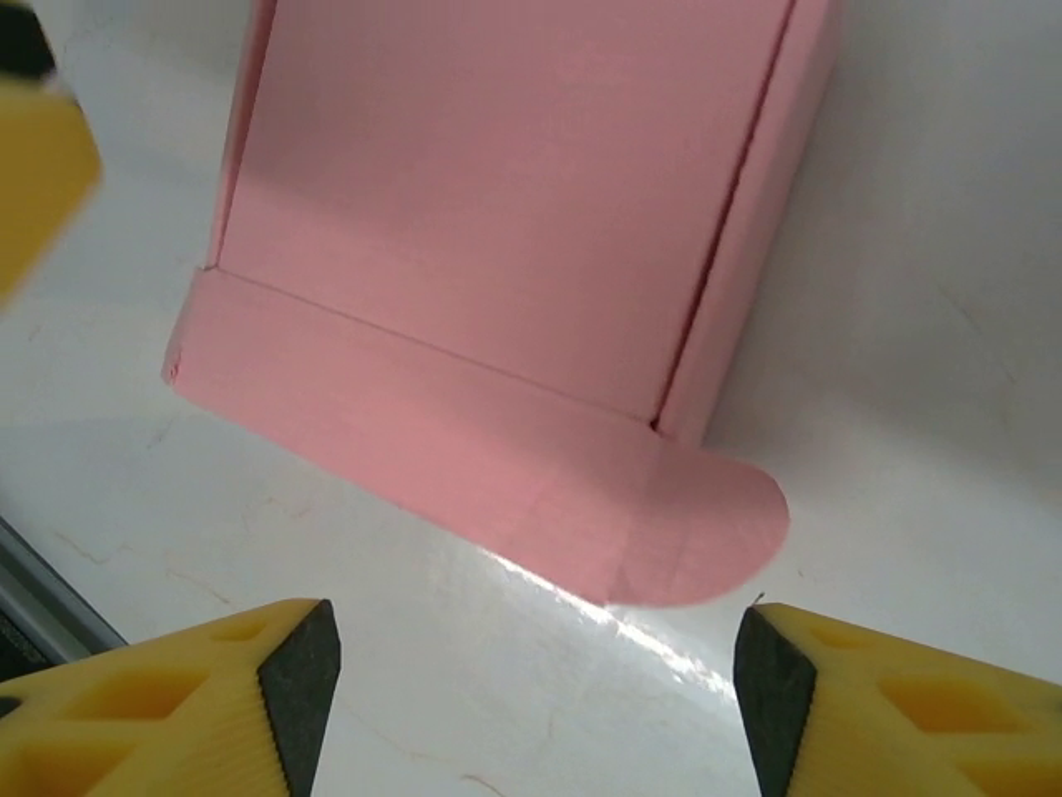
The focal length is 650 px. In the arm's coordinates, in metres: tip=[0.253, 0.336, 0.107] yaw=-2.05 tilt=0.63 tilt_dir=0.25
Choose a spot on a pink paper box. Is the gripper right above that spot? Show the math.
Pink paper box: pixel (500, 211)
Going straight down, the gripper lands at: (634, 557)
Offset right in the picture ≈ -0.033 m
Offset up in the picture ≈ 0.076 m
Picture right, in the arm's axes = (cos(yaw), sin(yaw)) = (cos(-2.05), sin(-2.05)) = (-0.461, -0.887)
Picture up, in the arm's axes = (-sin(yaw), cos(yaw)) = (0.887, -0.461)
Move = offset right × picture right + offset up × picture up = -0.033 × (-0.461, -0.887) + 0.076 × (0.887, -0.461) = (0.083, -0.006) m
Target = tip + move = (0.253, 0.336) + (0.083, -0.006) = (0.336, 0.330) m
Length of the move = √(0.083² + (-0.006)²) = 0.083 m
Lined up (within 0.02 m)? 0.083 ≥ 0.02, so no
